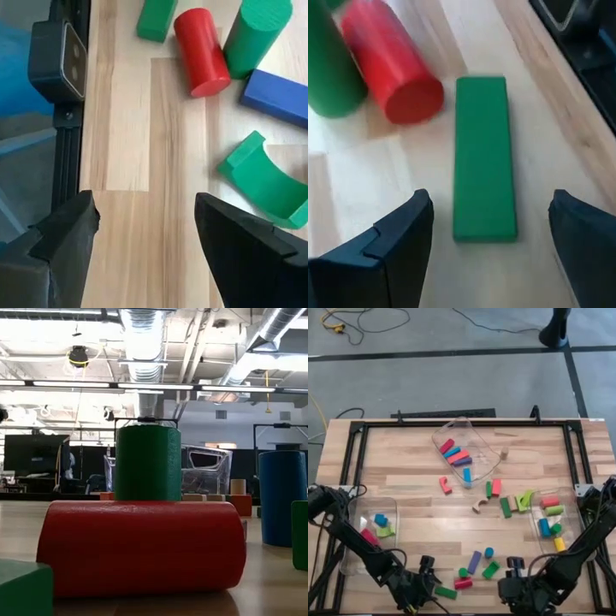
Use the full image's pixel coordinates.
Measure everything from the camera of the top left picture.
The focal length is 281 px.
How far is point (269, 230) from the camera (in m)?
0.071
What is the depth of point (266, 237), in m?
0.069
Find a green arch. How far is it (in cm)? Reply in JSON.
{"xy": [269, 179], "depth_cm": 19.0}
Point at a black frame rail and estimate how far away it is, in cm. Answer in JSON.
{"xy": [66, 128], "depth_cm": 22.8}
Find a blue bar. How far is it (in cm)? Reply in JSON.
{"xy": [301, 102], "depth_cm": 19.3}
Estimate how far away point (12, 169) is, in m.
0.998
